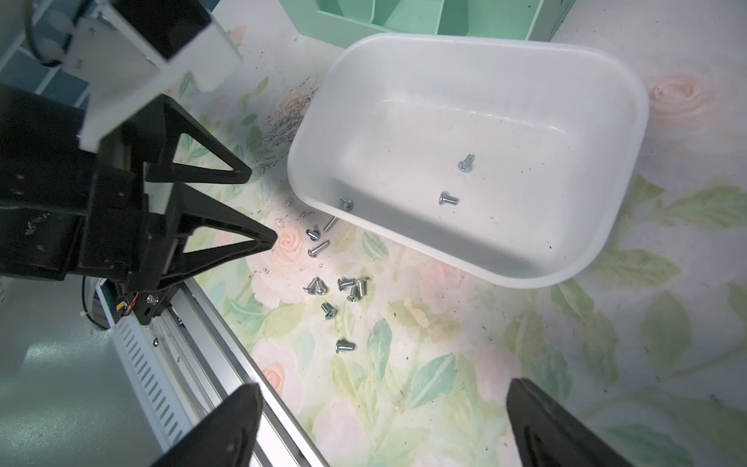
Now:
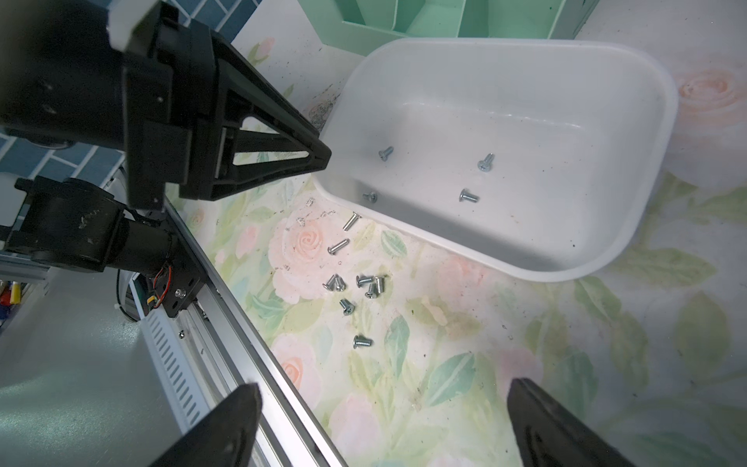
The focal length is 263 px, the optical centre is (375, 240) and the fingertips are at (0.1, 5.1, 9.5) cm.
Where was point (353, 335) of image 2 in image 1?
[335, 340]
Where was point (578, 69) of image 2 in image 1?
[555, 72]
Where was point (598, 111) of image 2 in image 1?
[575, 113]
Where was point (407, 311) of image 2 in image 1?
[389, 313]
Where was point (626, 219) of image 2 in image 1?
[601, 222]
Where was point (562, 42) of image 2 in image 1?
[538, 44]
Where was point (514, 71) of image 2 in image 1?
[492, 71]
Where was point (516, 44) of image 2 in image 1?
[494, 44]
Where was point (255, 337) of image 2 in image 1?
[235, 343]
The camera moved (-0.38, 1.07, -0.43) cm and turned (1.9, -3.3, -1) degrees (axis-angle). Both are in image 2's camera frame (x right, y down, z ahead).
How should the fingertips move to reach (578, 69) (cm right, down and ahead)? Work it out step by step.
In image 1: (555, 72)
Lens distortion: small, but non-square pixels can throw off triangulation
Estimated depth: about 19.7 cm
Right of the camera: about 15.2 cm
Down from the camera: about -12.0 cm
Offset = (right, down, depth) - fingertips = (15.2, -12.0, 19.7) - (0.1, 5.1, 9.5) = (15.1, -17.1, 10.2) cm
Between the fingers? no
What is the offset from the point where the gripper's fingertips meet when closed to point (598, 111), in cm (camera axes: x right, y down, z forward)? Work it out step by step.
In image 1: (575, 113)
Lens distortion: small
With the camera's turn undone = (575, 113) rotated by (-1.9, 3.3, 1) degrees = (599, 122)
Disparity in y = 122 - 111 = 11 px
Pixels from centre = 122 - 240 = -118 px
Depth = (focal length * move down - pixels from centre * move ahead) / disparity = (263 * 1.07 - (-118) * (-0.43)) / 11 = (281.41 - 50.74) / 11 = 230.67 / 11 = 21.0 cm
Right of the camera: about 17.9 cm
Down from the camera: about -9.6 cm
Offset = (right, down, depth) - fingertips = (17.9, -9.6, 21.0) - (0.1, 5.1, 9.5) = (17.8, -14.7, 11.5) cm
Between the fingers? no
